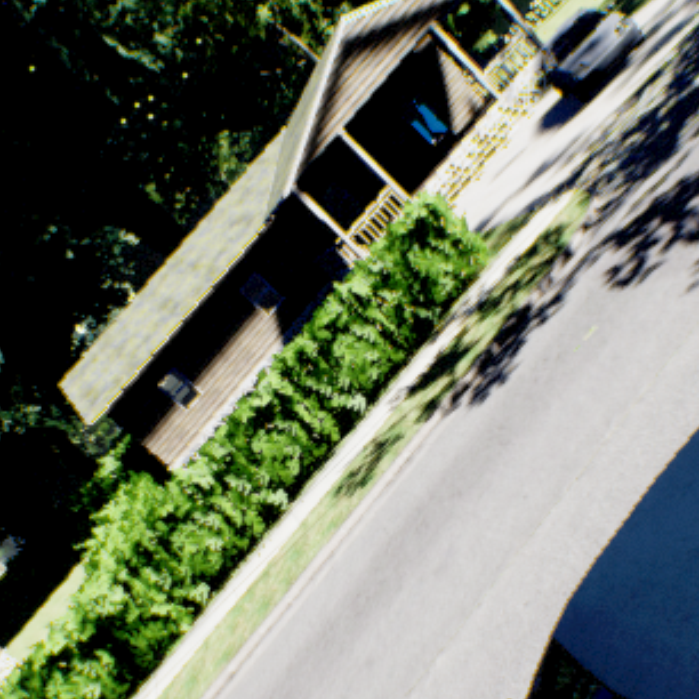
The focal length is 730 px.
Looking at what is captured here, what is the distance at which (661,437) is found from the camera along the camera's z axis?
21.5ft

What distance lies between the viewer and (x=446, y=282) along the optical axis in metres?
15.5

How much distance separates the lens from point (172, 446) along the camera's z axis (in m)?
28.7

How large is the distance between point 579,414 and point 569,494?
1.31m

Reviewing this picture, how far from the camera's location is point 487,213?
20.2 metres

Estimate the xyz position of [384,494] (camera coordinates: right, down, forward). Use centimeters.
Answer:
(54, 227, 1101)

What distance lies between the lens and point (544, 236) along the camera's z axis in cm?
1389

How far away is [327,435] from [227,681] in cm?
612

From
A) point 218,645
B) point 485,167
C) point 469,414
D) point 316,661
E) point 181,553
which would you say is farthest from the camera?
point 485,167

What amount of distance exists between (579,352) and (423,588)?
357 centimetres

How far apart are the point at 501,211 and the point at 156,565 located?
39.2ft

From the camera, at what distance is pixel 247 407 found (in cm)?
1487

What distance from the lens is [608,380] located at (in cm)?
812

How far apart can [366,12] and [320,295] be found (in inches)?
402

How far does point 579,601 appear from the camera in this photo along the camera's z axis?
10.7 feet

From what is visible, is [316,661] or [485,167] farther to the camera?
[485,167]

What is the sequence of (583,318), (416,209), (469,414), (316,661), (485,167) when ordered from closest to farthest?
(316,661) < (583,318) < (469,414) < (416,209) < (485,167)

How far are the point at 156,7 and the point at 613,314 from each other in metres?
36.7

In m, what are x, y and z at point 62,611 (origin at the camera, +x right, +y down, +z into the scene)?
(-13.65, 12.54, 33.23)

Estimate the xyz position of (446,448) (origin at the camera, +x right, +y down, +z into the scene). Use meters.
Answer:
(1.39, 1.47, 10.39)

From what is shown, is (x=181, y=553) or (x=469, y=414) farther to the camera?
(x=181, y=553)

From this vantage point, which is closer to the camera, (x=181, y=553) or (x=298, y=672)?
(x=298, y=672)

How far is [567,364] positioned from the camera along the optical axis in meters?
9.27
